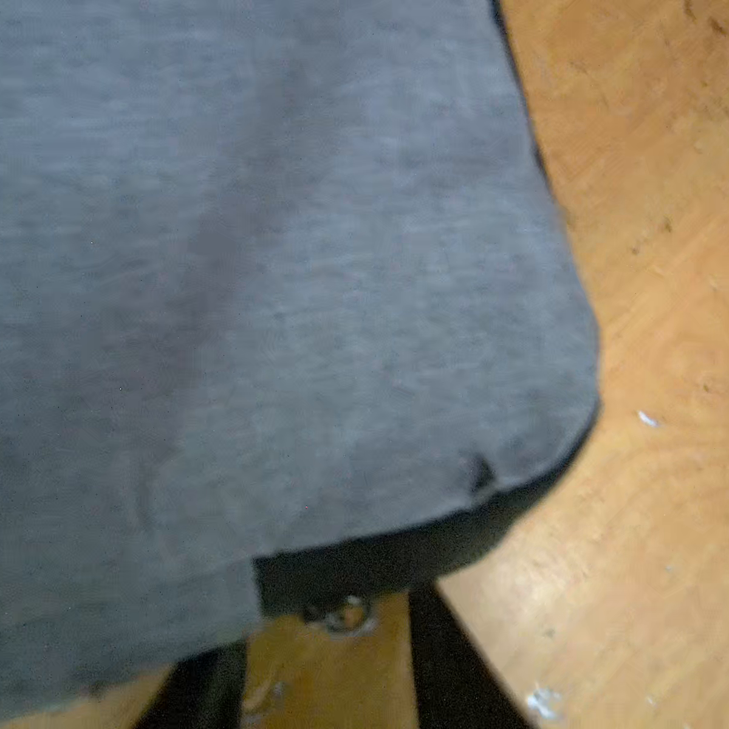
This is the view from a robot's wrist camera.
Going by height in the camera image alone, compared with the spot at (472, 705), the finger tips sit higher.
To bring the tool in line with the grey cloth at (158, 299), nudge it left.
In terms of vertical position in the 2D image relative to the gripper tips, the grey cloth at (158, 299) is further up.
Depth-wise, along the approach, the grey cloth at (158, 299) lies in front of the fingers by 1 cm.
